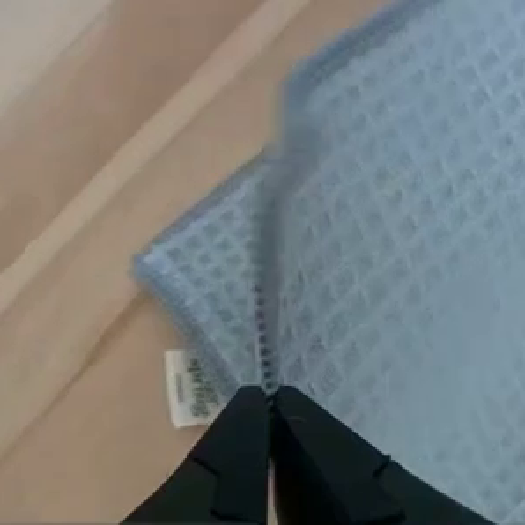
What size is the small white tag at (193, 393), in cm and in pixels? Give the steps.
Actual size ≈ 2.4 cm
Edge pixels: (188, 350), (198, 426)
Apparent size = √((198 - 188)² + (426 - 350)²) = 77 px
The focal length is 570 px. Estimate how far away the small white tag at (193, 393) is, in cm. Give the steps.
Distance = focal length × actual size / apparent size = 570 × 2.4 / 77 = 17.8 cm
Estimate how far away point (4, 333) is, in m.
0.193
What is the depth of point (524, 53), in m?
0.185
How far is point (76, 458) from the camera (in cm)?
18.0
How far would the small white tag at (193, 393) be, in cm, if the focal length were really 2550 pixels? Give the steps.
Distance = focal length × actual size / apparent size = 2550 × 2.4 / 77 = 79.5 cm
